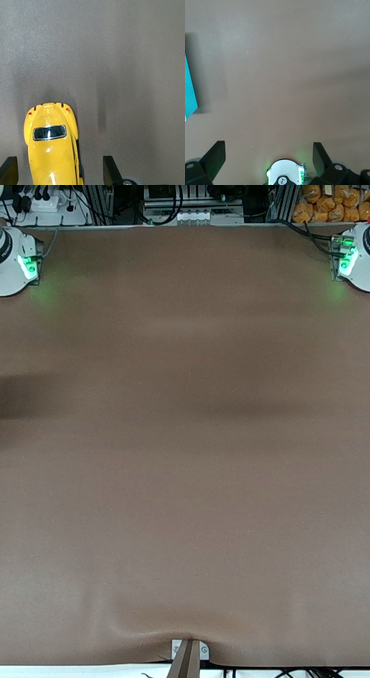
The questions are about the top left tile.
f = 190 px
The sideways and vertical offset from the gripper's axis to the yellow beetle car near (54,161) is 4mm to the left and 7mm up.
